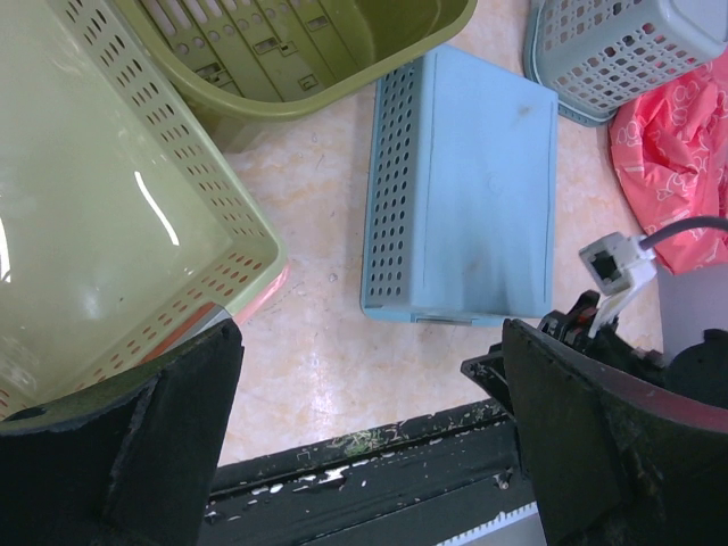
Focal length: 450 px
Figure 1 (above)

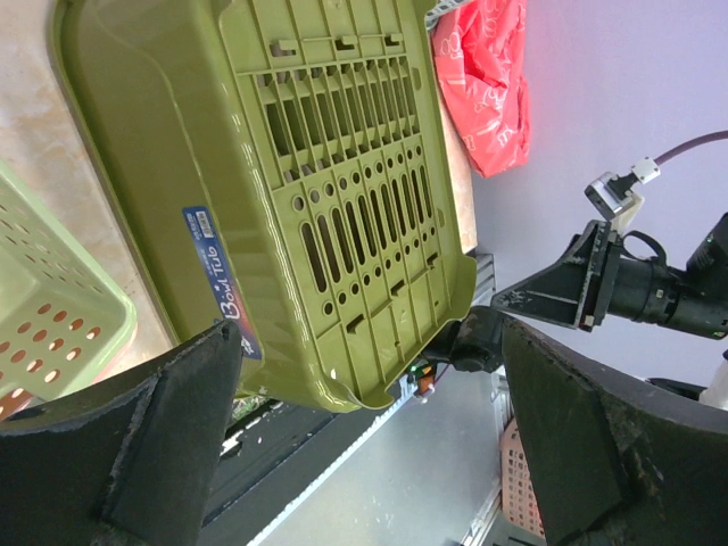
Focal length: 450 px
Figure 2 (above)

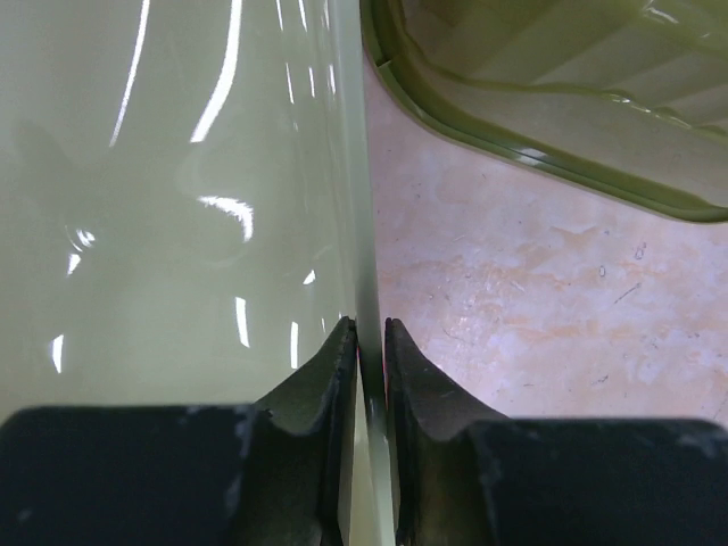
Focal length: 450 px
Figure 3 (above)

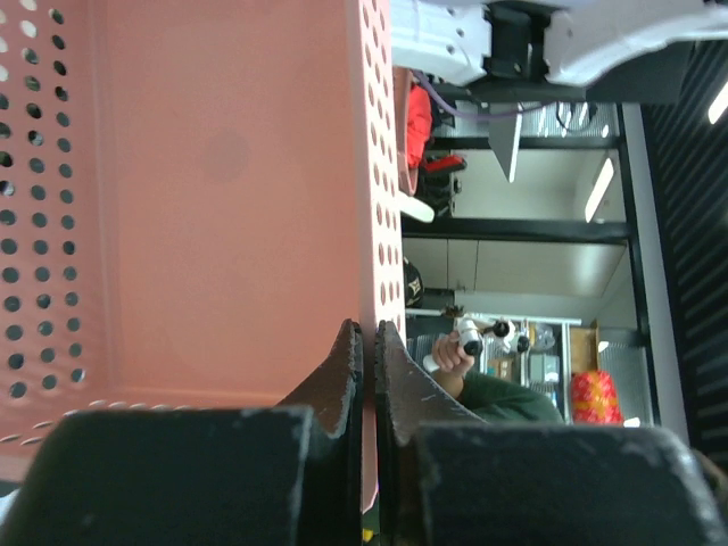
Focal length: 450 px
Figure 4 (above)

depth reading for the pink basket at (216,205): 9.7 inches
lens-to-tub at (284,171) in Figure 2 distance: 10.7 inches
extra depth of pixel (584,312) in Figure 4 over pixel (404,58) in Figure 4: 146.4 inches
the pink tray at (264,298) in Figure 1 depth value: 13.6 inches
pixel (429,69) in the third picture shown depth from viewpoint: 8.4 inches
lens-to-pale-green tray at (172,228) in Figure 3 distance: 8.7 inches
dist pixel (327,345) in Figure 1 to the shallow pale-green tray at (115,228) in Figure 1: 8.6 inches
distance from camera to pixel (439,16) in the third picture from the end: 25.5 inches
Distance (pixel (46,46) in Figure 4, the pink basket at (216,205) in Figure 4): 4.9 inches
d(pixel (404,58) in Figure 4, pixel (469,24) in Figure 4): 3.0 inches
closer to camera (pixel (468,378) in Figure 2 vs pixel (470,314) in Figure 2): pixel (470,314) in Figure 2
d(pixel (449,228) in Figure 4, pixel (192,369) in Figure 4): 188.1 inches
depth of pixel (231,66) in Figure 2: 8.8 inches
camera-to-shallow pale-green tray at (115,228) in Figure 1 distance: 13.8 inches
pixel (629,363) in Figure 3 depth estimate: 10.7 inches
